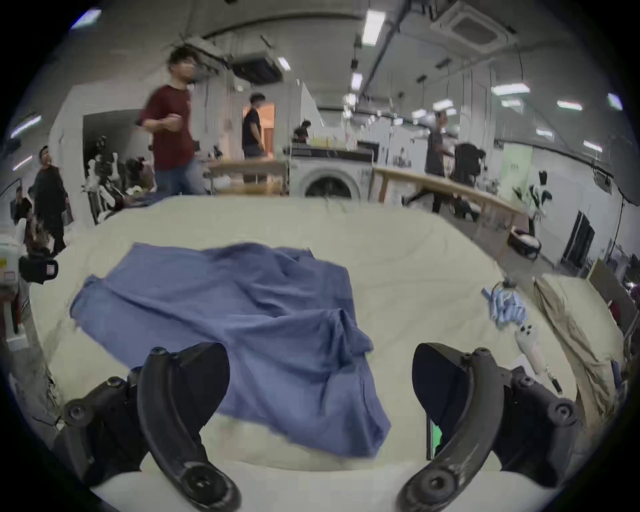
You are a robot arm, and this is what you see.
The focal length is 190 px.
whether the surface at (191, 124) is farther from the viewer than the surface at (269, 311)
Write 1 for yes and 0 for no. Answer: 1
Depth-wise, the surface at (281, 151) or the surface at (292, 171): which comes first? Answer: The surface at (292, 171)
Taking the surface at (254, 381) as the reference, how far behind it is the surface at (333, 354) in depth? No need to be exact. Say it as you would aloud. Answer: Thirty-three millimetres
Find the depth of the surface at (374, 272). No need to be exact. Say it as you would aloud. Answer: Four hundred nineteen millimetres
How distant is the surface at (292, 171) from the surface at (269, 311)? No need to be exact. Say it as you would aloud. Answer: One thousand two hundred one millimetres
I'm wondering how far the surface at (281, 151) is from the surface at (254, 381). No need to be exact. Say it as you would aloud. Answer: Six thousand three hundred seventy-four millimetres
How much distance lies between the surface at (333, 354) and the surface at (374, 272), point to point? No need to be exact. Say it as you would aloud. Answer: Two hundred forty-three millimetres
